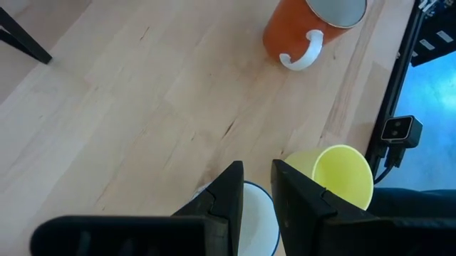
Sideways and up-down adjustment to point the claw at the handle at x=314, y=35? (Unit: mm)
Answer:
Right by 86 millimeters; up by 69 millimeters.
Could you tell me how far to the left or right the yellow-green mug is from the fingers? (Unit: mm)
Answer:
Right by 125 millimeters.
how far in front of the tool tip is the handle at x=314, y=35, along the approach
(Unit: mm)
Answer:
189 millimeters.
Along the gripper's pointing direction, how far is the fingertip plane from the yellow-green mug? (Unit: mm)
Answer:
168 millimeters.
